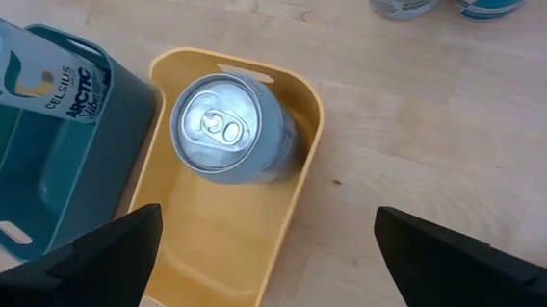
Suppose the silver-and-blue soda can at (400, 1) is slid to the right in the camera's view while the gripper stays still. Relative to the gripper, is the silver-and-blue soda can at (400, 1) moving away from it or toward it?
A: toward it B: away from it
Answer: B
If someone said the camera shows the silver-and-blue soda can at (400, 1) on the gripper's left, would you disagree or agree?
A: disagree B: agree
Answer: A
